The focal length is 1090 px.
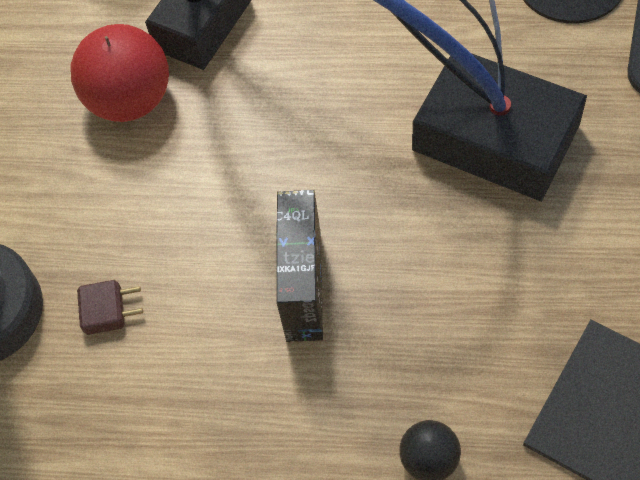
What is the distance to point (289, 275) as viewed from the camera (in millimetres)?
777

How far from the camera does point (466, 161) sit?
0.88 m

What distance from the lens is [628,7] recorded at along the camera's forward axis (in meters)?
0.96

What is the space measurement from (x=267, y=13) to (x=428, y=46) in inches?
8.13

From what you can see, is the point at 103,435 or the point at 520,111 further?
the point at 520,111

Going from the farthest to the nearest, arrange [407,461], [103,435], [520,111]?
[520,111], [103,435], [407,461]

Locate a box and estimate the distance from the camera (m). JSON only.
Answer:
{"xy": [299, 266], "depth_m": 0.780}

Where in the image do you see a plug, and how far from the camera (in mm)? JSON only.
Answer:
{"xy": [103, 306], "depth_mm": 839}

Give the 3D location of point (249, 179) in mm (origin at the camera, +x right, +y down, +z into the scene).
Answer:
(-58, -50, 902)

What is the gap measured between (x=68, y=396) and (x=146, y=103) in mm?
248

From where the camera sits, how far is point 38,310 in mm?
846

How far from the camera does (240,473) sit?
78.7 cm

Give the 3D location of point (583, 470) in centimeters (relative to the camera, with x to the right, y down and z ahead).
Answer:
(18.3, 16.1, 76.4)

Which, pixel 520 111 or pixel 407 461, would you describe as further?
pixel 520 111

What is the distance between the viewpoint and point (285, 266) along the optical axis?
30.74 inches

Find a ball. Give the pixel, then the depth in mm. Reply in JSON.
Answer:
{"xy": [430, 450], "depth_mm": 742}

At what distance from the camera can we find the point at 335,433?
79.6 centimetres

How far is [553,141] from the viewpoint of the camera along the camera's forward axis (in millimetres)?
845

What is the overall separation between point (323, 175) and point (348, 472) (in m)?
0.25

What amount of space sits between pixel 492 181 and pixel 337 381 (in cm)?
20.8
